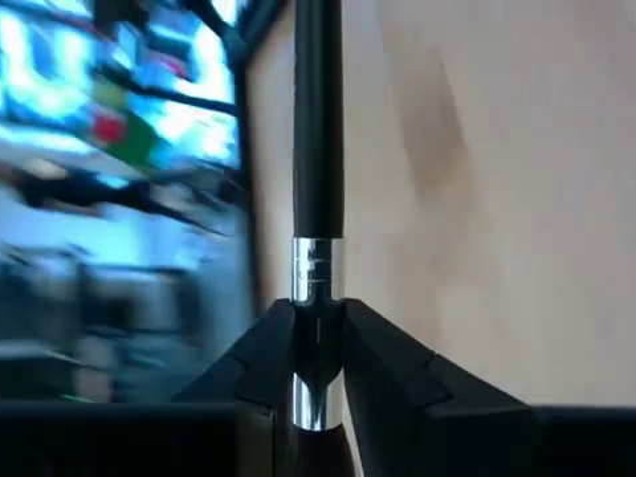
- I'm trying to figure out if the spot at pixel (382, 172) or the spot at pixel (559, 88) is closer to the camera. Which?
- The spot at pixel (559, 88)
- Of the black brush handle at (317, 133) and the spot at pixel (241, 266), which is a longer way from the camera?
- The spot at pixel (241, 266)
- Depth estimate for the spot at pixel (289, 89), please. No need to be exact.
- 49 cm
